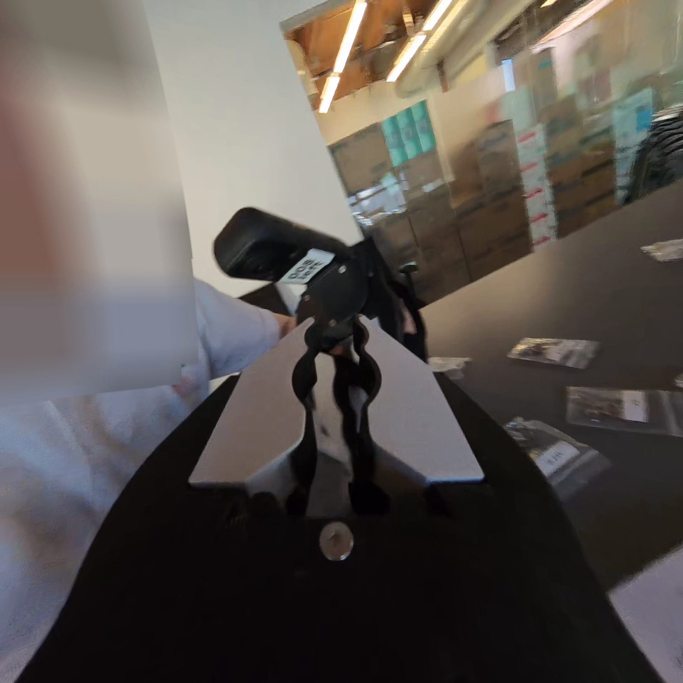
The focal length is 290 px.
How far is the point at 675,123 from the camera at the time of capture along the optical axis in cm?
124.9

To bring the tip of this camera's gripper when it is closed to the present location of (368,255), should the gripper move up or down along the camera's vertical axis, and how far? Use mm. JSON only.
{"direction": "up", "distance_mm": 52}

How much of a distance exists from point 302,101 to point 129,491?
8.434 ft

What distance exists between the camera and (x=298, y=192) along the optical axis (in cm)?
214.9

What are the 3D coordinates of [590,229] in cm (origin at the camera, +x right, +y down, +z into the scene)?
(41.5, -18.7, 47.8)

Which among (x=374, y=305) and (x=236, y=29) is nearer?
(x=374, y=305)

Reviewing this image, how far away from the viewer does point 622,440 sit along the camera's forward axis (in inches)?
7.29

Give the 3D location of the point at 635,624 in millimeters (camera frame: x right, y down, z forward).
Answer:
(119, 115, 116)

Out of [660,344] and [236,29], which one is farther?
[236,29]

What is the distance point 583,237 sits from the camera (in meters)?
0.462

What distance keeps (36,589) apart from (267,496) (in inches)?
10.12

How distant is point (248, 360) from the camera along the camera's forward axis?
429mm

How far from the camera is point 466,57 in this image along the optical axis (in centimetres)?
444.2

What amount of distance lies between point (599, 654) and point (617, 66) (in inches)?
159.33

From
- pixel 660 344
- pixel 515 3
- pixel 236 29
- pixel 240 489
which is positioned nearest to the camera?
pixel 240 489

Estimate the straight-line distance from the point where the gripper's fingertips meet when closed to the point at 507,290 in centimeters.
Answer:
36.7

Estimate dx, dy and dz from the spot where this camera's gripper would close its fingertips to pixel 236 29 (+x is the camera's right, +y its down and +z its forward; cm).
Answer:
(-65.9, -193.9, 164.1)

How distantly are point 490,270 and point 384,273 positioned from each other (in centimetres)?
304.9

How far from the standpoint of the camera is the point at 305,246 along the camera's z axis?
0.190 meters

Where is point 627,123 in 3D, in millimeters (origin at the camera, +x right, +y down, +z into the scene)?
(2587, -1967, 2591)

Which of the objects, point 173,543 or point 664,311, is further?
point 664,311

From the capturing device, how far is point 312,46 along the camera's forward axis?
371.4 cm

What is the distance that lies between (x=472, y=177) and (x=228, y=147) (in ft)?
6.523

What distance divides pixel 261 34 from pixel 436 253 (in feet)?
6.500

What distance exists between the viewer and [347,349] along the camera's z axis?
0.723ft

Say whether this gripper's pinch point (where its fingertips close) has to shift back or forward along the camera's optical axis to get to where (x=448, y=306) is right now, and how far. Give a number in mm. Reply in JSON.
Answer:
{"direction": "forward", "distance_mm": 303}

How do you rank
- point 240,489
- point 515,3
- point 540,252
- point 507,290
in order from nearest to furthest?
1. point 240,489
2. point 507,290
3. point 540,252
4. point 515,3
